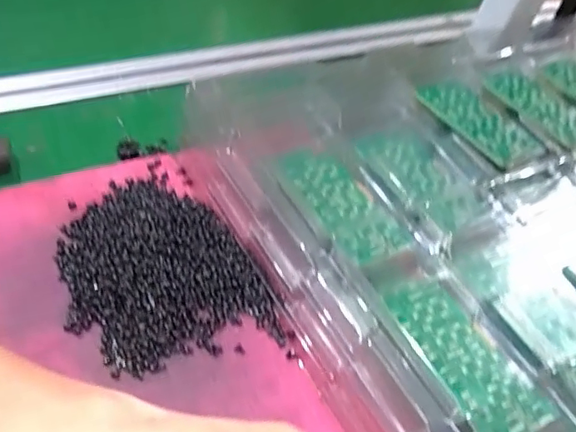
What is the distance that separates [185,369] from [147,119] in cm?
21.4

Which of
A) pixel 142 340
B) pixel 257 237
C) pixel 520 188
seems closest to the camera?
pixel 142 340

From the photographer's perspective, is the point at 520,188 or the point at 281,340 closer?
the point at 281,340

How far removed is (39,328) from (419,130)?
0.974 ft

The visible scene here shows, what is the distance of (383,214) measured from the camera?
1.184 feet

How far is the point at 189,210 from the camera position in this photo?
36.7 centimetres

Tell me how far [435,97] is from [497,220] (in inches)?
4.46

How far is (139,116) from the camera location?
43.8 centimetres

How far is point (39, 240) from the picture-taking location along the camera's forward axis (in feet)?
1.110

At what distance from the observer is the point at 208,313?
32.8 centimetres

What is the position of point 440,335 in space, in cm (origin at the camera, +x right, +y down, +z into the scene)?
(8.3, 6.6, 31.3)

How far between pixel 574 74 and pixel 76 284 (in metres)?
0.446

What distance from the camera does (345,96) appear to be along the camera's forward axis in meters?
0.420

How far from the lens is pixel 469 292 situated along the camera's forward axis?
1.120 feet

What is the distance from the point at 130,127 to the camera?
429 millimetres

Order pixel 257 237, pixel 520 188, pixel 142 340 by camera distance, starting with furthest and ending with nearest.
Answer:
1. pixel 520 188
2. pixel 257 237
3. pixel 142 340

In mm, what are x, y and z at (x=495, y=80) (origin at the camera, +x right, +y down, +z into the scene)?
(166, -109, 478)

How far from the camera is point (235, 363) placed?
1.031 feet

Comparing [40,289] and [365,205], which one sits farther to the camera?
[365,205]

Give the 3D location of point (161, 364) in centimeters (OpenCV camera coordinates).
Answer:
(-6.9, 8.2, 30.1)

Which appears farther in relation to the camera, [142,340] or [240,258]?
[240,258]

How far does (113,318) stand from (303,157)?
167 millimetres

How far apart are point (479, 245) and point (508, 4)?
0.991ft
